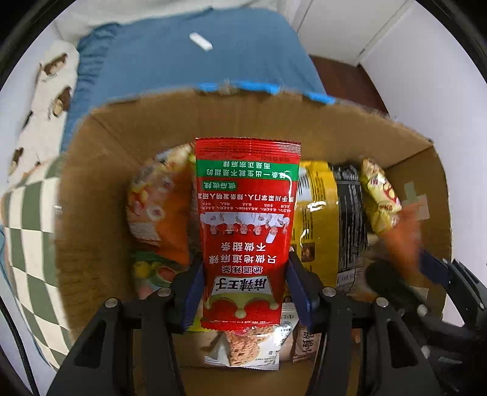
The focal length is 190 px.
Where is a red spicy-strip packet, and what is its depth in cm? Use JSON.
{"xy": [246, 179], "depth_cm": 9.2}
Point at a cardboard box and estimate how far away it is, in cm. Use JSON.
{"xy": [115, 139], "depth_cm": 12.0}
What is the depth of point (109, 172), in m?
0.124
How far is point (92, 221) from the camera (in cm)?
10.8
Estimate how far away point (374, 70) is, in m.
1.150
